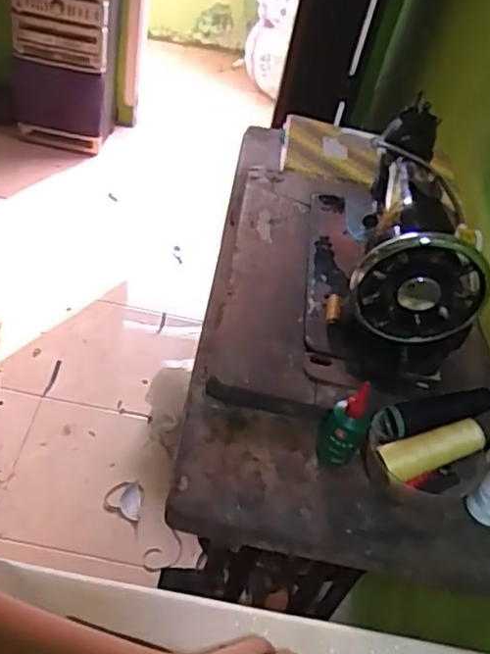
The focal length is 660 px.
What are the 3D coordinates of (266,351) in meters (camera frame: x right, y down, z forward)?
(0.025, 0.031, 0.821)

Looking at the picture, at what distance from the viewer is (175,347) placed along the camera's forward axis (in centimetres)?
192.9

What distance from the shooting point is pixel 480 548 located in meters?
0.707

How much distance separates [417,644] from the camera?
0.598m

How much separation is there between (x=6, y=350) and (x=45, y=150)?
3.642 ft

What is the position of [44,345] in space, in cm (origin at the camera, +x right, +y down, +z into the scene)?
(-56.4, 5.3, 181.7)

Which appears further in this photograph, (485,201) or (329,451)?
(485,201)

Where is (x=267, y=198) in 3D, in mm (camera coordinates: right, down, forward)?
(34, -207, 1101)

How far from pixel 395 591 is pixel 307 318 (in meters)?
0.480

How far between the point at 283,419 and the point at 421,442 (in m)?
0.156

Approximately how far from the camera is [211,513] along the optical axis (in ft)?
2.186

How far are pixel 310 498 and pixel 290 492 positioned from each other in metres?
0.022

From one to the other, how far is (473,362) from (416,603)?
0.382 meters

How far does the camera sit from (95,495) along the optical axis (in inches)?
58.85

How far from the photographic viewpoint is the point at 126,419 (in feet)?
5.497

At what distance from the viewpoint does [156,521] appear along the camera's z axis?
1.457 metres

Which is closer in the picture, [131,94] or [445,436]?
[445,436]

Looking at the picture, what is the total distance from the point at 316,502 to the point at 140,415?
1.052 meters

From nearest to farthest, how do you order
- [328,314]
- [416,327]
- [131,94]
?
[416,327] < [328,314] < [131,94]

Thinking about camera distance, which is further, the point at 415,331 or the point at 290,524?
the point at 415,331

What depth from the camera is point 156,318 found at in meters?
2.009

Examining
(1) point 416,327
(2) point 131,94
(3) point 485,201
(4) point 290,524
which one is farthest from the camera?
(2) point 131,94

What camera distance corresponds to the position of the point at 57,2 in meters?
2.252
